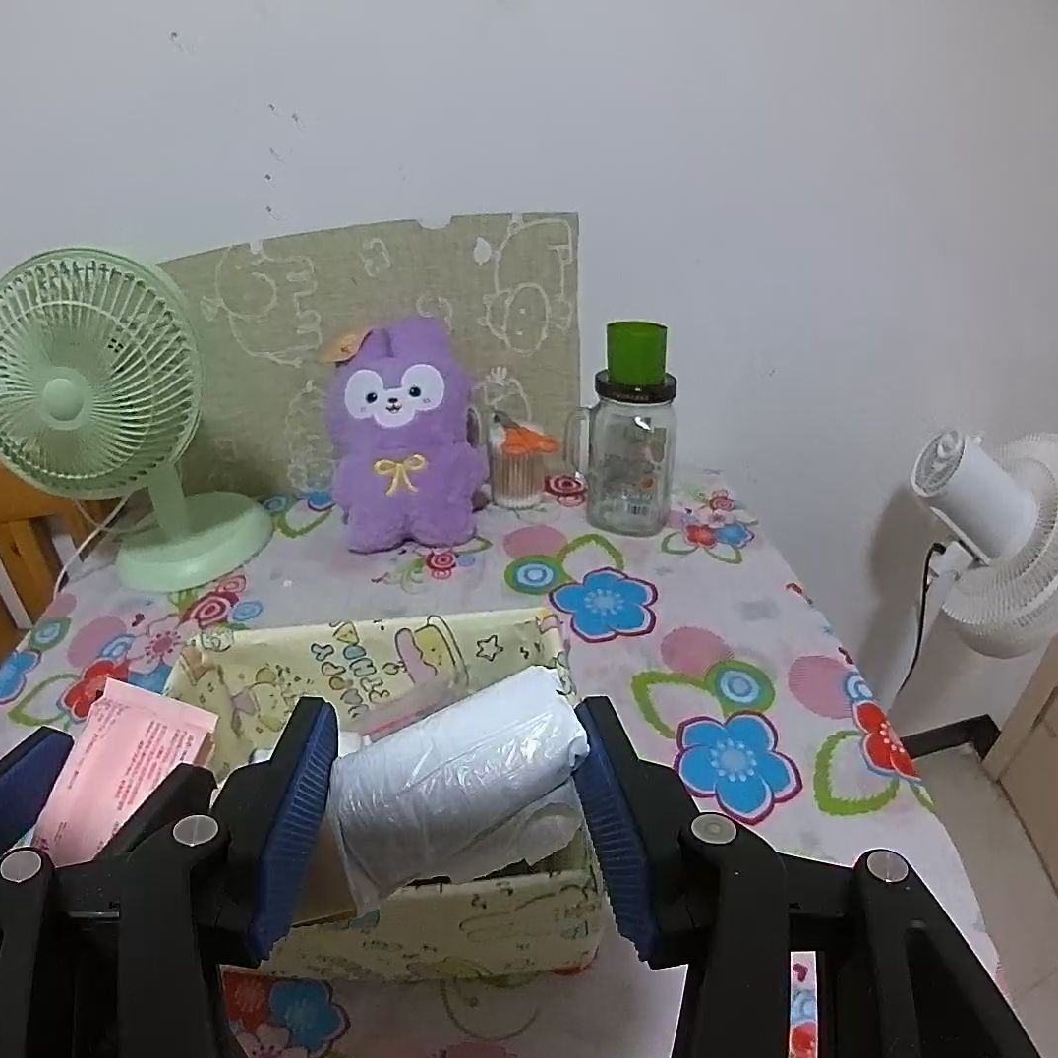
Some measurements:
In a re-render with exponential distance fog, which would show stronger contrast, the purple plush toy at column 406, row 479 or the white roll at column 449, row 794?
The white roll.

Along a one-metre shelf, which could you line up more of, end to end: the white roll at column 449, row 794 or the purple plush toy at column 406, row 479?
The white roll.

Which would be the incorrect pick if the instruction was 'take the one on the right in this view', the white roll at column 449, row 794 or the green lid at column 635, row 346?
The white roll.

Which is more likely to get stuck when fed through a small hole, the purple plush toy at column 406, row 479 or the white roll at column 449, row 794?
The purple plush toy.

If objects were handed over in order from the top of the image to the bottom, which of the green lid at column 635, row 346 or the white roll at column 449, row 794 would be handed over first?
The green lid.

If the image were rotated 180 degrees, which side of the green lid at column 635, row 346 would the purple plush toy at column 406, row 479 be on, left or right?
Right.

